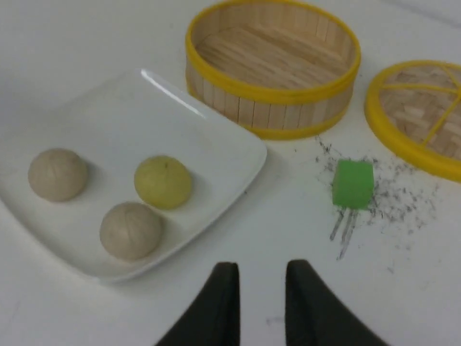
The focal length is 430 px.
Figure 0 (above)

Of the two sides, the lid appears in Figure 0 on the right.
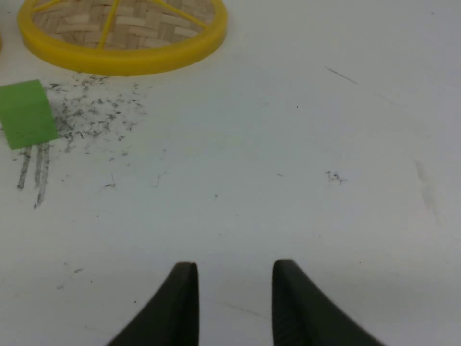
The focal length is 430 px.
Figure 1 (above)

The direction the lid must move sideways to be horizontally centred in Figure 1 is right.
